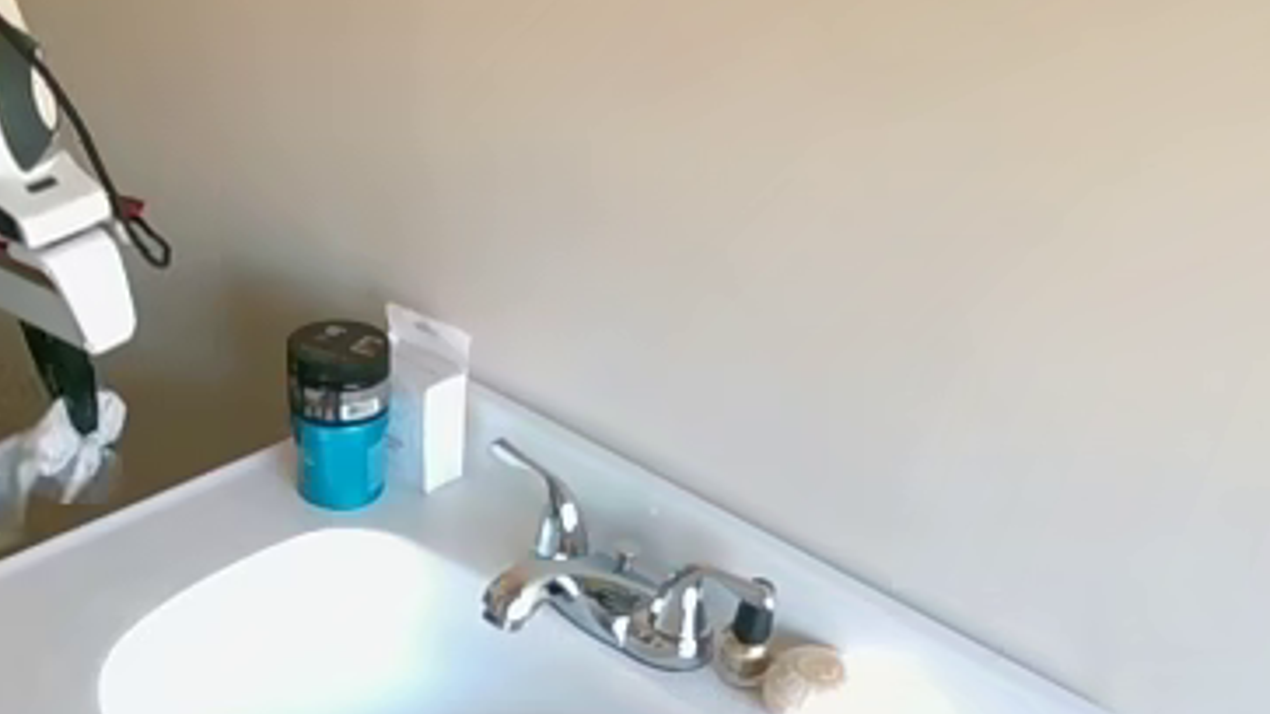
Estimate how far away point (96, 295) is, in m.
0.91
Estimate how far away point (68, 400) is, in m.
1.02
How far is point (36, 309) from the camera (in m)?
0.96
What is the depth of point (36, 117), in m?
0.81
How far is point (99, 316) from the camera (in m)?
0.92
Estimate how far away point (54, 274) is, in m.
0.89
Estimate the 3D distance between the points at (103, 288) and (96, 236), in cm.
3.5
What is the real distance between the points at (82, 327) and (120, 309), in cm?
2.9
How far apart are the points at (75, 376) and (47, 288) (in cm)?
9.2
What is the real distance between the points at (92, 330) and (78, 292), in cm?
2.7
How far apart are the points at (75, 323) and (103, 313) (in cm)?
2.0
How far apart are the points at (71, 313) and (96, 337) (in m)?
0.02
